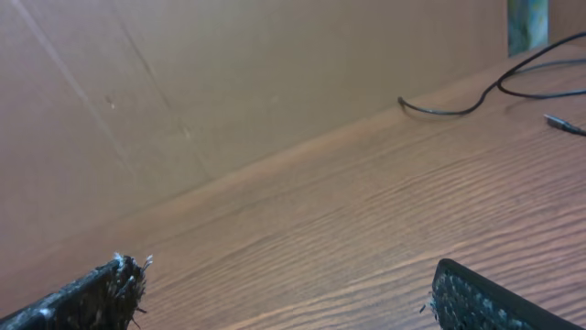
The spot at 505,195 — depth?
around 12.3in

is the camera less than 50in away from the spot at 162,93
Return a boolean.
true

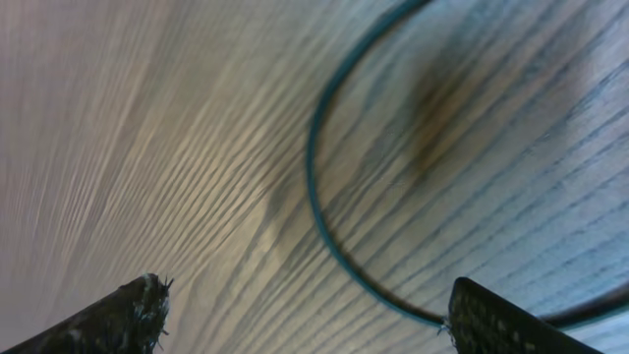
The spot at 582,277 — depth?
around 4.8in

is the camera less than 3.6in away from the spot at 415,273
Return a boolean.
false

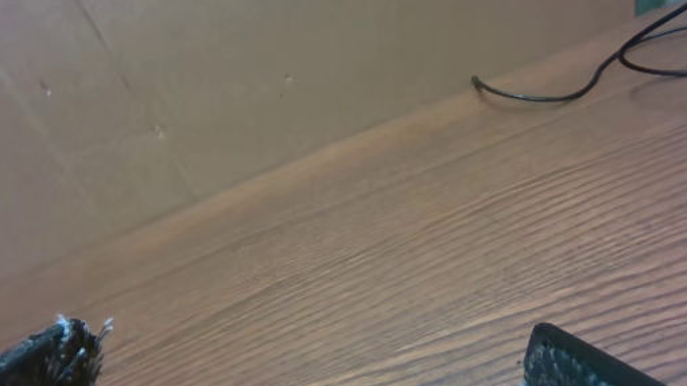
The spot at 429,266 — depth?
around 14.0in

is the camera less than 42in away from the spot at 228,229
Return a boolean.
true

